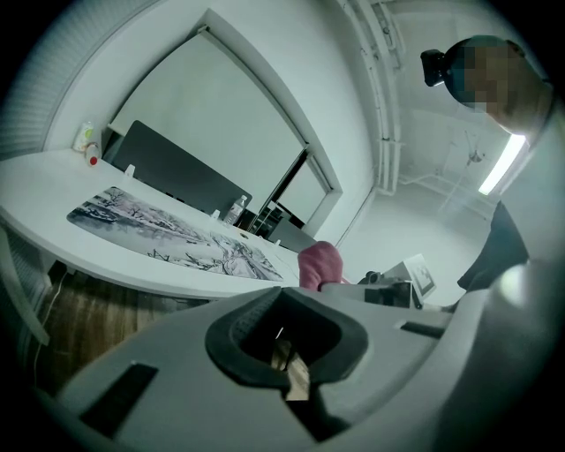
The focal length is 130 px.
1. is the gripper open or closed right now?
I can't tell for sure, since the jaws aren't clearly visible in this frame.
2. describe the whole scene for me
It's a tilted fisheye view of a bright room with white walls, exposed pipes on the ceiling and a strip light. A long white table on the left holds a mat with a blossom-tree landscape print, a dark panel and a few bottles. A person with a blurred face leans in at the upper right, and a grey surface with a dark-rimmed opening fills the foreground.
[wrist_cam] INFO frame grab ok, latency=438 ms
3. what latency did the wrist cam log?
438 ms
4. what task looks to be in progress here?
It's not clear from this frame; a person is leaning in near the camera, but no definite task is visible.
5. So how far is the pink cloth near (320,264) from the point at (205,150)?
About 37.5 in, straight-line.
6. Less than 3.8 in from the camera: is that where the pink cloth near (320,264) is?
no
